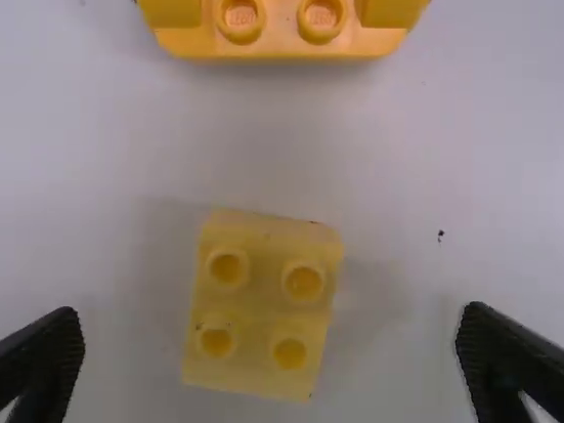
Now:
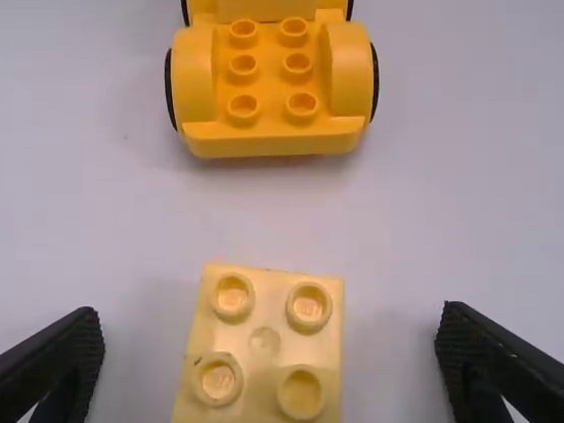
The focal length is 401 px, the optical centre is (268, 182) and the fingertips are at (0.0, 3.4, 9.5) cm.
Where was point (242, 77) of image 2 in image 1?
out of view
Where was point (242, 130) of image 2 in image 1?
[236, 45]
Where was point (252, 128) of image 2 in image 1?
[251, 43]
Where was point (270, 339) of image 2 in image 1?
[267, 310]
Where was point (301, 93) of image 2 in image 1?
out of view
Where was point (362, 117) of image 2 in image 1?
[405, 29]
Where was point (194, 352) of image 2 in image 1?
[195, 318]
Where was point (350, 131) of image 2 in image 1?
[384, 52]
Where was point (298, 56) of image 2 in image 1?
out of view
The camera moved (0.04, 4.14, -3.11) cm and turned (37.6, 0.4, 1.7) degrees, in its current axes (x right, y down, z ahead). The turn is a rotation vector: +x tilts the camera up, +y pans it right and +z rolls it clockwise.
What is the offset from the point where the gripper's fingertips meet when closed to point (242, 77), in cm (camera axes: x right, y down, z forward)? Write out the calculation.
Match in image 1: out of view, so can't triangulate
Depth by eye ≈ 11.5 cm
Right of the camera = (x - centre x) * depth / focal length = (242 - 268) * 11.5 / 401 = -0.7 cm
Down from the camera = (y - centre y) * depth / focal length = (77 - 182) * 11.5 / 401 = -3.0 cm
Offset = (right, down, depth) - fingertips = (-0.7, -3.0, 11.5) - (0.0, 3.4, 9.5) = (-0.7, -6.4, 2.0) cm
Would the fingertips close on that exact spot? no
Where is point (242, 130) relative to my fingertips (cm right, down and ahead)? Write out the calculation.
Match in image 1: (236, 45)
Lens distortion: small
With the camera's turn undone = (236, 45) rotated by (-37.6, -0.4, -1.7) degrees = (233, 319)
Disparity in y = 319 - 130 = 189 px
Pixels from centre = 319 - 182 = 137 px
Depth = (focal length * move down - pixels from centre * move ahead) / disparity = (401 * 4.14 - 137 * (-3.11)) / 189 = (1660.14 - (-426.07)) / 189 = 2086.21 / 189 = 11.0 cm
Right of the camera = (x - centre x) * depth / focal length = (242 - 268) * 11.0 / 401 = -0.7 cm
Down from the camera = (y - centre y) * depth / focal length = (130 - 182) * 11.0 / 401 = -1.4 cm
Offset = (right, down, depth) - fingertips = (-0.7, -1.4, 11.0) - (0.0, 3.4, 9.5) = (-0.7, -4.8, 1.5) cm
Would the fingertips close on that exact spot? no
